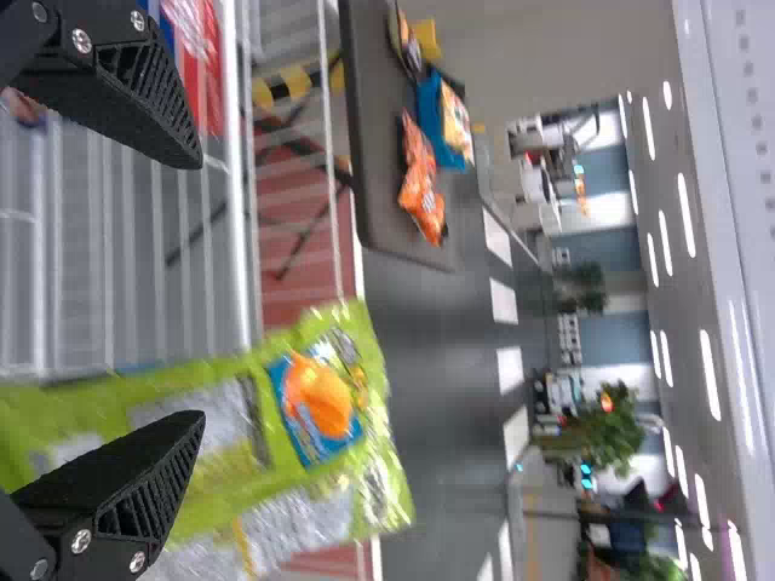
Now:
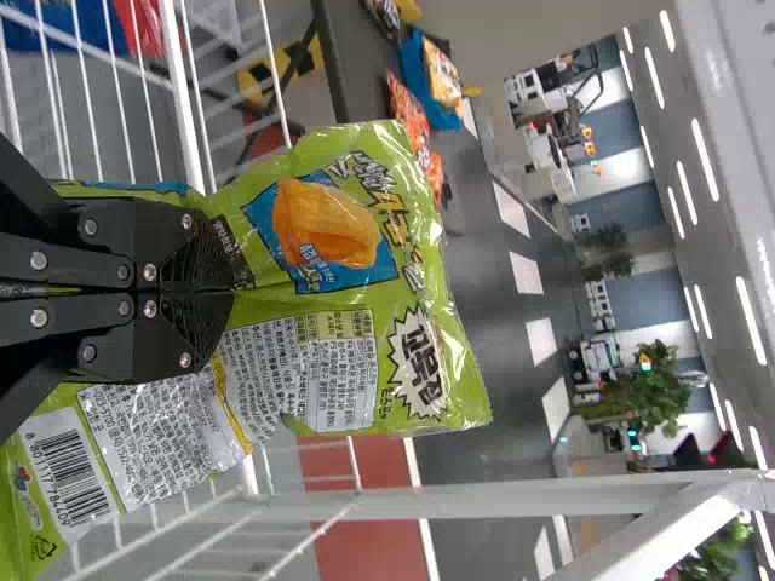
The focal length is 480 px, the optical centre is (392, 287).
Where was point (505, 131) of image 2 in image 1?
[501, 160]
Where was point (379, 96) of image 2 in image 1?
[393, 134]
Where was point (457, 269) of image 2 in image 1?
[438, 292]
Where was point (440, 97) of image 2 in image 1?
[450, 140]
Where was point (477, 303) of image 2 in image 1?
[454, 326]
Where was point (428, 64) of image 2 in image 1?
[442, 107]
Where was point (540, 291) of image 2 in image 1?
[515, 320]
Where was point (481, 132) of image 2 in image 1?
[478, 158]
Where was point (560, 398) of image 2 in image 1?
[520, 427]
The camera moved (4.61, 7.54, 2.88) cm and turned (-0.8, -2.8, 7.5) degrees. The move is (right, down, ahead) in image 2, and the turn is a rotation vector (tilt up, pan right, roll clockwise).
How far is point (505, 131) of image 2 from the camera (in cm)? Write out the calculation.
In image 1: (501, 160)
Lens distortion: small
With the camera's turn undone = (501, 160) rotated by (0.8, 2.8, -7.5) degrees = (508, 136)
Parallax in y = 136 - 131 = 5 px, too small to triangulate
Depth by eye ~ 613.0 cm
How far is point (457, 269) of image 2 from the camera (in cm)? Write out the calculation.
In image 1: (438, 292)
Lens distortion: small
With the camera's turn undone = (438, 292) rotated by (0.8, 2.8, -7.5) degrees = (462, 278)
Parallax in y = 278 - 269 = 9 px, too small to triangulate
Depth by eye ~ 407.5 cm
